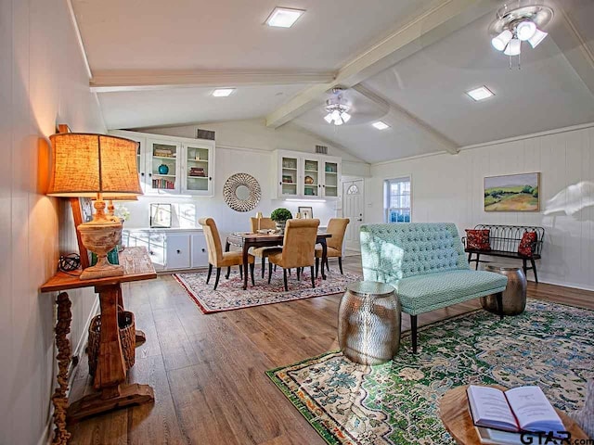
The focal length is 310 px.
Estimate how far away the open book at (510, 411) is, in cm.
93.7
